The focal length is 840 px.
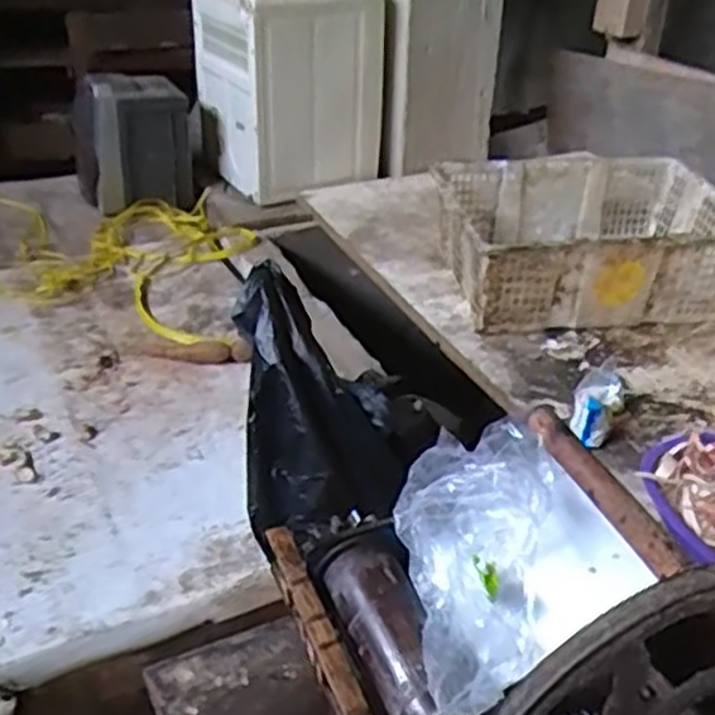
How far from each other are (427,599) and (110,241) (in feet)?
4.017

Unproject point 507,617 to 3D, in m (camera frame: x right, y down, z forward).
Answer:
(0.097, 0.169, 0.547)

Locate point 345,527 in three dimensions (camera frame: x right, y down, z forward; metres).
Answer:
(-0.009, 0.128, 0.632)

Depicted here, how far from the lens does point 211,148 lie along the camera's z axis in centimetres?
198.2

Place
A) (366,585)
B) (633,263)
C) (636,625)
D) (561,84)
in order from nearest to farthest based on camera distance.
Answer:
(636,625)
(366,585)
(633,263)
(561,84)

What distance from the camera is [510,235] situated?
1551mm

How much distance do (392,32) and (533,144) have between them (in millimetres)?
690

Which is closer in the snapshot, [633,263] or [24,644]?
[24,644]

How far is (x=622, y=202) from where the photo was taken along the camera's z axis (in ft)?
5.229

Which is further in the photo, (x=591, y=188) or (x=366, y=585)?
(x=591, y=188)

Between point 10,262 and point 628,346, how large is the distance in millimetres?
1093

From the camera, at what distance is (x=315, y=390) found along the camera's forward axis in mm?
914

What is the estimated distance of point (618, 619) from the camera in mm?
425

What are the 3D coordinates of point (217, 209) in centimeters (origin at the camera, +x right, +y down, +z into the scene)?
(-28.7, -30.6, 172.0)

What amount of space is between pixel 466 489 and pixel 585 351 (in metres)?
0.755

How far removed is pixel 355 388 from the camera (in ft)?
2.906

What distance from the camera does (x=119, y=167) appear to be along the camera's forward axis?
173.3cm

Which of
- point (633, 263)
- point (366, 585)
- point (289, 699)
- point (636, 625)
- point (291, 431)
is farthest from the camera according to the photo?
point (633, 263)

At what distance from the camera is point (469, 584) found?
57.2cm

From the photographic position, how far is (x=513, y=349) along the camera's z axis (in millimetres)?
1270

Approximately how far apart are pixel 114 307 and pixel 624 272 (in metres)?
0.835

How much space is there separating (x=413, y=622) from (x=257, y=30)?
1.322m
